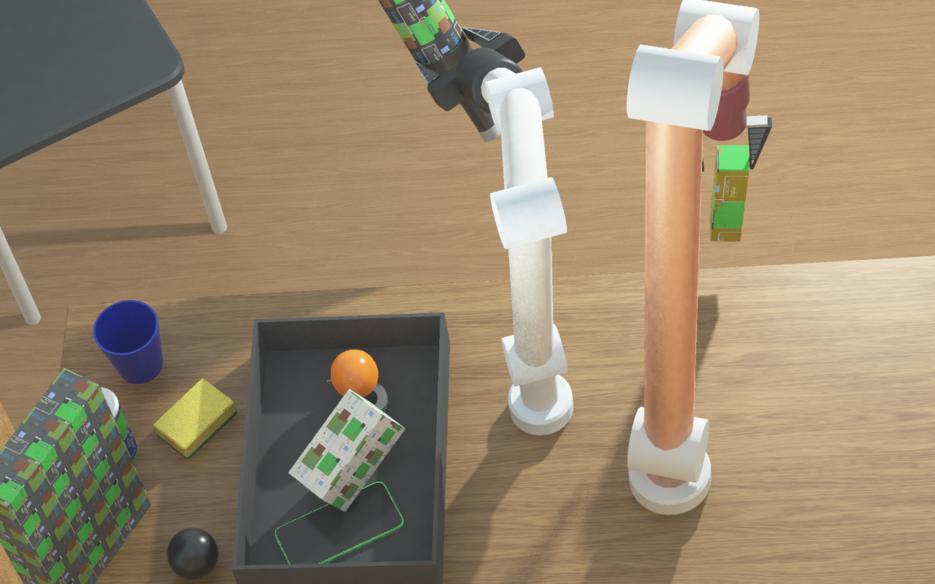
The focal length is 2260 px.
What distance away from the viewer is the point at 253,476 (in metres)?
2.994

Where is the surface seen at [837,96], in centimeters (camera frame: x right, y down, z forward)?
(69.4, -36.7, 424.1)

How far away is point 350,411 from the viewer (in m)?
2.923

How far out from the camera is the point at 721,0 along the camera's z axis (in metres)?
4.403

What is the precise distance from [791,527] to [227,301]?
0.855 metres

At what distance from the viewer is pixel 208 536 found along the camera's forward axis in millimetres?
2912

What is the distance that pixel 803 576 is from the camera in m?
2.858

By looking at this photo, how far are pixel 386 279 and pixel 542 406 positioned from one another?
1161 millimetres

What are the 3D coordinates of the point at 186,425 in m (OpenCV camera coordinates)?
(-0.377, 0.180, 3.038)

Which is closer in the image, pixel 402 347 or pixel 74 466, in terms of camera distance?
pixel 74 466

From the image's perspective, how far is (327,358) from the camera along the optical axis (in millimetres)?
3110

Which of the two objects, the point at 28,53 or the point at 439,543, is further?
the point at 28,53

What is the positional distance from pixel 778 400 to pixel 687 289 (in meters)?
0.435

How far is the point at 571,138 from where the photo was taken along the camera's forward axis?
167.17 inches

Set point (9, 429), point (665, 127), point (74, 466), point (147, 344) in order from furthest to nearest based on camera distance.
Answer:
point (9, 429)
point (147, 344)
point (74, 466)
point (665, 127)

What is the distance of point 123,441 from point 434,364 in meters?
0.456

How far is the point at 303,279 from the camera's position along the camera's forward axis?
412.2 cm

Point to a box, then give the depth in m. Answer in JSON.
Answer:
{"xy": [729, 193], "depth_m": 2.973}
